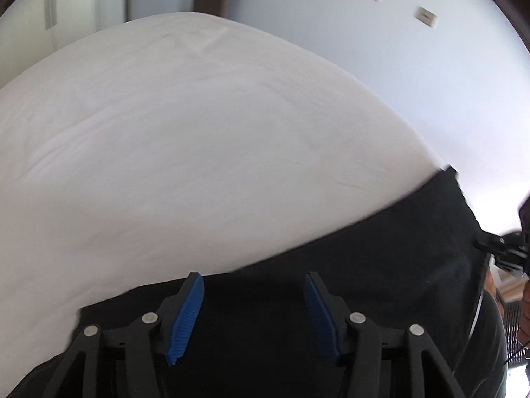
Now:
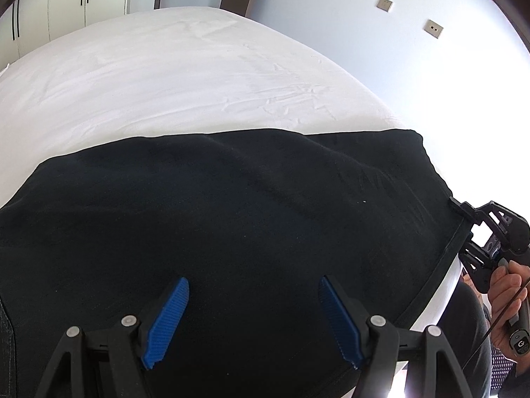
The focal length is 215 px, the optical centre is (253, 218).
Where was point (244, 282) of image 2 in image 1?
hidden
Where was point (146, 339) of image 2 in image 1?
on the gripper
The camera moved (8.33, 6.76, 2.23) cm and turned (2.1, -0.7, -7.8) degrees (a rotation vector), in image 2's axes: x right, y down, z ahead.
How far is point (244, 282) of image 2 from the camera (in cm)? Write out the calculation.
Same point in image 1: hidden, so can't triangulate
Estimated depth ~ 13.0 cm
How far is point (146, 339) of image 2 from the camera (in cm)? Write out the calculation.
Same point in image 1: it moves with the camera, so can't triangulate
Estimated depth ~ 6.0 cm
